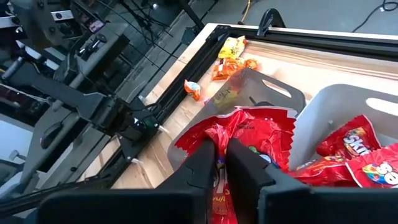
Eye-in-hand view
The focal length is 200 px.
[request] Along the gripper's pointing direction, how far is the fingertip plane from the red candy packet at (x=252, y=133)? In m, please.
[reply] 0.021m
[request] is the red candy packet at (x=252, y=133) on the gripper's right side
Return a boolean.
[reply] True
